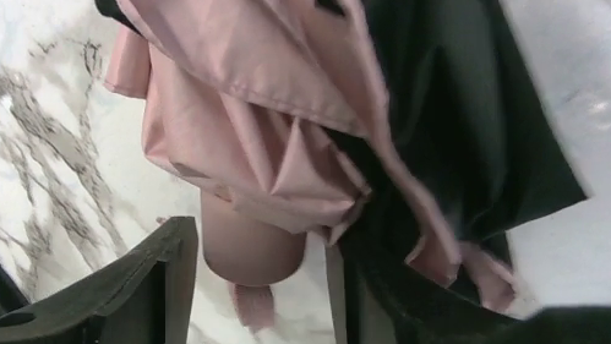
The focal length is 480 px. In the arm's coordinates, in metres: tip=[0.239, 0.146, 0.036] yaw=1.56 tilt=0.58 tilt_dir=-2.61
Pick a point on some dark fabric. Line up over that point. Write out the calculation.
Dark fabric: at (472, 134)
Going straight down, the gripper lands at: (261, 227)
Gap right in the picture ≈ 0.056 m
Gap up in the picture ≈ 0.045 m
Picture right, in the arm's axes = (cos(yaw), sin(yaw)) = (cos(1.56), sin(1.56)) = (0.011, 1.000)
Picture up, in the arm's axes = (-sin(yaw), cos(yaw)) = (-1.000, 0.011)
Move = gap right × picture right + gap up × picture up = 0.056 × (0.011, 1.000) + 0.045 × (-1.000, 0.011) = (-0.044, 0.056) m
Target = tip + move = (0.239, 0.146) + (-0.044, 0.056) = (0.195, 0.202) m
Distance to move = √((-0.044)² + 0.056²) = 0.071 m
Already lined up (within 0.02 m)? 0.071 ≥ 0.02, so no
